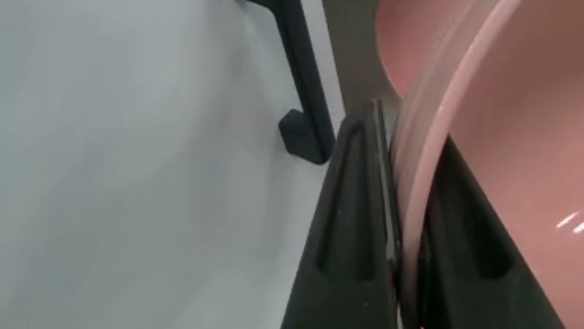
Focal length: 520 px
closer to camera (the spot at pixel [549, 11] vs the handle at [299, 45]) - the spot at pixel [549, 11]
depth of the spot at pixel [279, 86] - 23.5 cm
direct distance the spot at pixel [295, 182]–the handle at [299, 45] - 9.1 cm
depth to the spot at pixel [548, 204] - 15.0 cm
depth of the spot at pixel [163, 125] - 19.1 cm
farther one between the spot at pixel [295, 182] and the spot at pixel [494, 179] - the spot at pixel [295, 182]
the spot at pixel [246, 249] depth estimate - 26.4 cm
